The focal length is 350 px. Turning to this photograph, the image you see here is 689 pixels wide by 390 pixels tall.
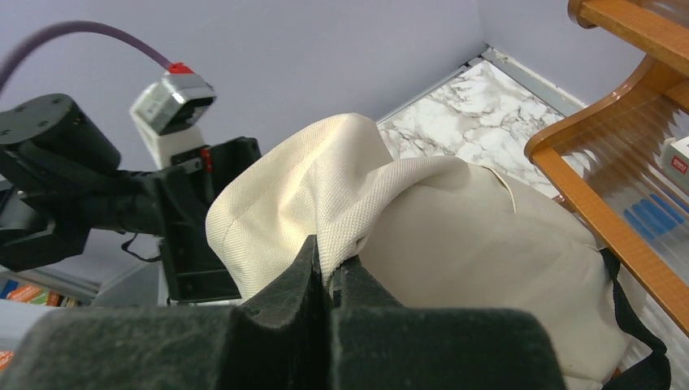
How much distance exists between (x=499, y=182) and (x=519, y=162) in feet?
1.184

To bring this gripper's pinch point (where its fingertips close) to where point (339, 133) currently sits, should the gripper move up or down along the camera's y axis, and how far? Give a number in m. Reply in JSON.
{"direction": "up", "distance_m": 0.051}

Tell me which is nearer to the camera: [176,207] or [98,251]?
[176,207]

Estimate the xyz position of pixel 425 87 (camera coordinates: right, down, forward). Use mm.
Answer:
(167, -232, 742)

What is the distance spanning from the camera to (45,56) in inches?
19.86

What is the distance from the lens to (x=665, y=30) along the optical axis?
200 mm

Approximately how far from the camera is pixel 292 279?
0.093m

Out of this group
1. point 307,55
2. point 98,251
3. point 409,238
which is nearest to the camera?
point 409,238

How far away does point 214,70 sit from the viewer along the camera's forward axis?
590 mm

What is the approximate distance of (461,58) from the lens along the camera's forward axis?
2.385ft

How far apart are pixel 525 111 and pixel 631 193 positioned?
0.742 feet

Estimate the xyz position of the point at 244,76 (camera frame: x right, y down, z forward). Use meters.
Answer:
(-0.177, -0.210, 0.614)

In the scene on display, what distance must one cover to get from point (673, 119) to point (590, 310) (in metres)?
0.227

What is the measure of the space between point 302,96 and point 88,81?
34.5 cm

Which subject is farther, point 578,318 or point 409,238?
point 578,318

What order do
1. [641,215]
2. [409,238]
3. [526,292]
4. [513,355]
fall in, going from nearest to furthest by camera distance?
[513,355], [409,238], [526,292], [641,215]

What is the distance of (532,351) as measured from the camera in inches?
1.22

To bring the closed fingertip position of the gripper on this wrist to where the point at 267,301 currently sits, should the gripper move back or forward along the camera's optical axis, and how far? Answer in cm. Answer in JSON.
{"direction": "back", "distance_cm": 7.0}

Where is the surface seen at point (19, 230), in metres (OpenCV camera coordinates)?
(-0.262, 0.027, 0.278)

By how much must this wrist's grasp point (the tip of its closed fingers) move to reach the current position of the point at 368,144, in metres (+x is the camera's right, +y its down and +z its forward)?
(0.016, -0.045, 0.028)

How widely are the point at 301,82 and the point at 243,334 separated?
661mm

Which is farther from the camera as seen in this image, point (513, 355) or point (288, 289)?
point (288, 289)

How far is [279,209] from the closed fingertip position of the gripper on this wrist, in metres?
0.038

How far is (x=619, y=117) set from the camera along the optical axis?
12.91 inches

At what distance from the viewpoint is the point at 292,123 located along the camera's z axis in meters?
0.706

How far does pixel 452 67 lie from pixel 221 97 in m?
0.466

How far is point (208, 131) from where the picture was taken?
0.660 metres
